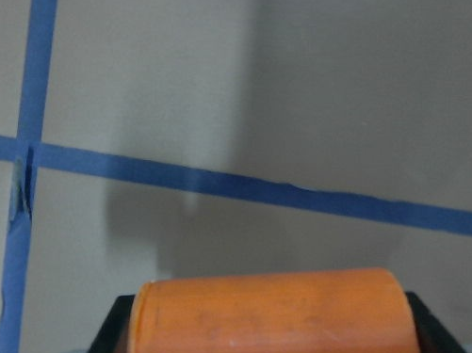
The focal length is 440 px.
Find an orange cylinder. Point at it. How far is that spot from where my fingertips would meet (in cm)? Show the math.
Where the fingertips would meet: at (262, 306), depth: about 16.0 cm
Orange cylinder: at (272, 323), depth: about 11.3 cm
Ahead = object depth - fingertip depth = 11.3 - 16.0 = -4.7 cm
Right of the fingertips: about -0.1 cm
Down from the fingertips: about -1.2 cm
Straight-line distance = sqrt(ahead^2 + right^2 + down^2) = sqrt((-4.7)^2 + (-0.1)^2 + (-1.2)^2) = 4.9 cm
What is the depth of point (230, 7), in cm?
16.7
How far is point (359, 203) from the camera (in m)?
0.175
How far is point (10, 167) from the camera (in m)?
0.177
